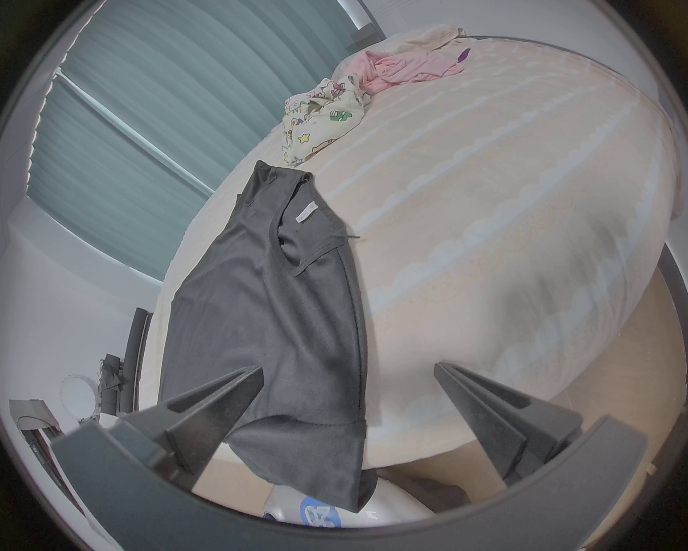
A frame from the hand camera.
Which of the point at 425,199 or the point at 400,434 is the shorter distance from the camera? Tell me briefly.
Pretty sure it's the point at 400,434.
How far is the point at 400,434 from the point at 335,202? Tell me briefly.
About 221 mm, straight-line.
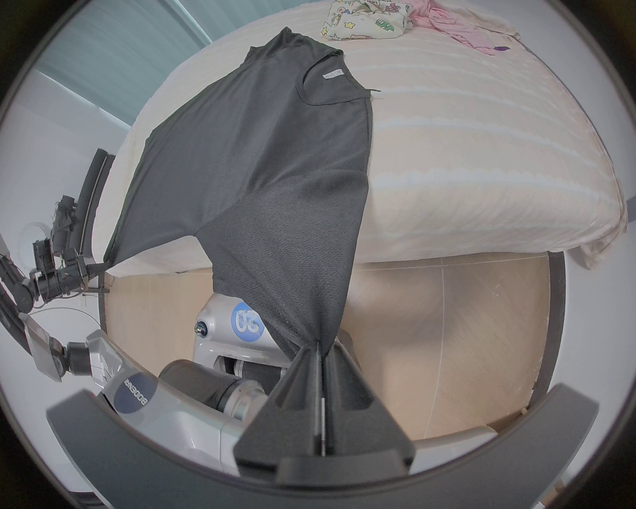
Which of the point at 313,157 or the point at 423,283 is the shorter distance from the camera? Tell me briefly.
Pretty sure it's the point at 313,157.
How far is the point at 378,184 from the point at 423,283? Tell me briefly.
About 479 mm, straight-line.
